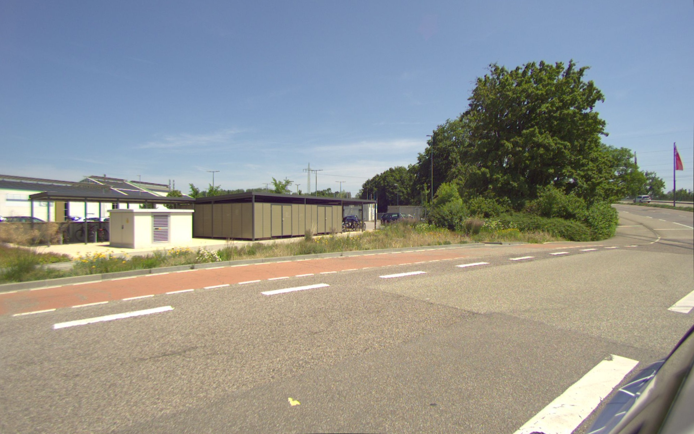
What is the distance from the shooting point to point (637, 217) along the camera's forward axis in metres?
50.8

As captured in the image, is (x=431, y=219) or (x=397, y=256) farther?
(x=431, y=219)

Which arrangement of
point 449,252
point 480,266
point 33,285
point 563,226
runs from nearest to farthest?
point 33,285 < point 480,266 < point 449,252 < point 563,226

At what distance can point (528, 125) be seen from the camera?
3038cm

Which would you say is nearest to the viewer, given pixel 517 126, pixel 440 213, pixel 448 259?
pixel 448 259

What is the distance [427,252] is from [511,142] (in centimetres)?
1770

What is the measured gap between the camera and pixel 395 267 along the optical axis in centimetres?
967

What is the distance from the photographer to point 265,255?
37.2ft

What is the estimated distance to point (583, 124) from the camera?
26.3 m

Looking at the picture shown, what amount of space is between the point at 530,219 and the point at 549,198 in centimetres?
234

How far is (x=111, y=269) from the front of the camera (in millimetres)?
8631

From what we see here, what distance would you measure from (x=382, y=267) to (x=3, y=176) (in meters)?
87.1

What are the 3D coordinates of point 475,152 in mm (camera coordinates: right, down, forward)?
(11300, -4895, 30492)

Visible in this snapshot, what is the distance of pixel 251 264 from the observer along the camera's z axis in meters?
9.98

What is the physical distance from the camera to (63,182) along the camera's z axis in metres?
80.0

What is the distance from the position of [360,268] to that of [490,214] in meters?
19.7

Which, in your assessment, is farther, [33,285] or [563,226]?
[563,226]

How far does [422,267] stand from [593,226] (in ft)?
68.8

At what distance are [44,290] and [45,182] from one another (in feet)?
297

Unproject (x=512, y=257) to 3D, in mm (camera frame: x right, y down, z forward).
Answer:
(5776, 1464, 12183)

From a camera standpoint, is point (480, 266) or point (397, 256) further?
point (397, 256)

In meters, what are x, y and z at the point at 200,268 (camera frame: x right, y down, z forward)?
(-3.75, 1.40, 9.45)

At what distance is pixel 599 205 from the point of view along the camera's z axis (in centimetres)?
2541
